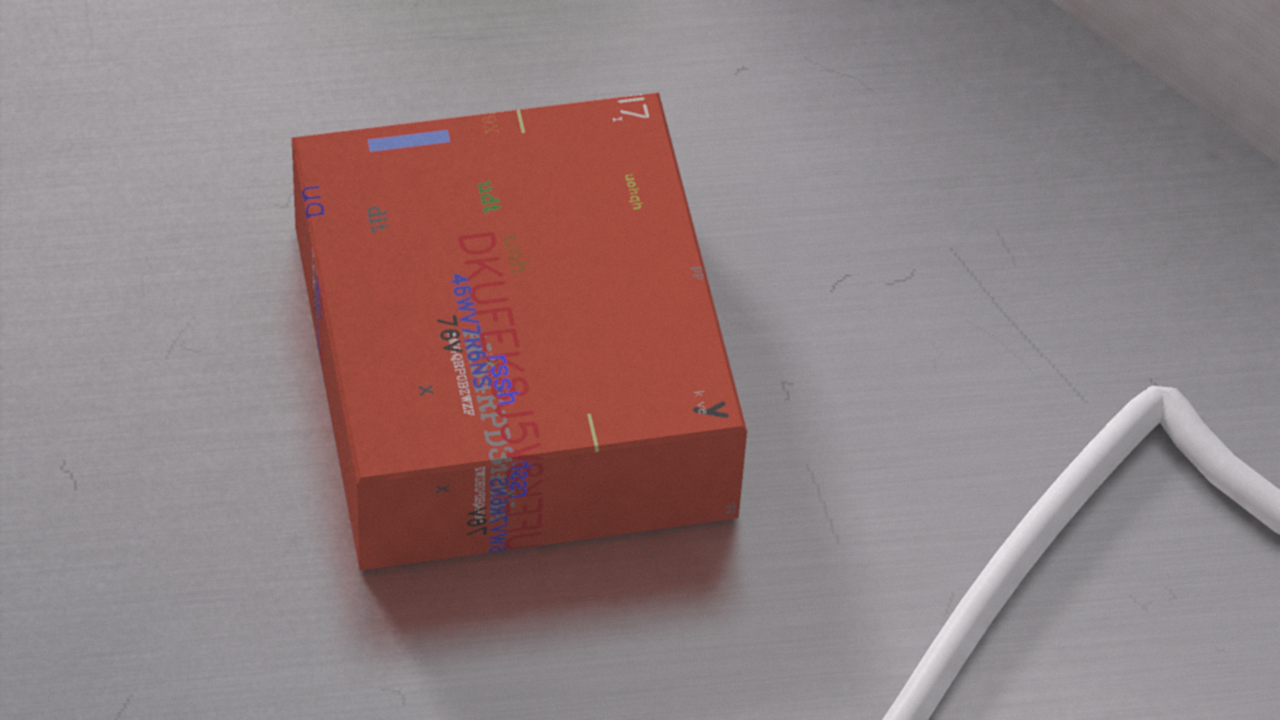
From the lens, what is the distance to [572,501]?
76.6 cm

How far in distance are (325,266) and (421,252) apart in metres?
0.02

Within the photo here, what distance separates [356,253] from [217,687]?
0.281 feet

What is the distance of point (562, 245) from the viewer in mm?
783

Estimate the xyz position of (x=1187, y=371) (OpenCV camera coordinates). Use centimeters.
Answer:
(10.5, 0.2, 80.7)

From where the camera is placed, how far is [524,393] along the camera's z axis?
762 mm

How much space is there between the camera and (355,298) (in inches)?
30.45

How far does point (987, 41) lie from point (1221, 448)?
0.371 feet

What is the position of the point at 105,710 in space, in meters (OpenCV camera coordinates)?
(-0.095, 0.063, 0.751)

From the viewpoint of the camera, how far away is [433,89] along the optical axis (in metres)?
0.84

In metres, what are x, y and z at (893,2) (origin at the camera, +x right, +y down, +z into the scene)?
(0.052, -0.073, 0.862)

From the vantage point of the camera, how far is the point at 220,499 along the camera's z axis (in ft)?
2.56

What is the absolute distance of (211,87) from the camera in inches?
33.11

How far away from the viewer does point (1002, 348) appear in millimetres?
809

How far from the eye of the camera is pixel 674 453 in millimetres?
760

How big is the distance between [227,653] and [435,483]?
0.05m

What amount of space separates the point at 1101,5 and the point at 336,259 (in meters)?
0.17

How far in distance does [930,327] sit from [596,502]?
8.4 centimetres
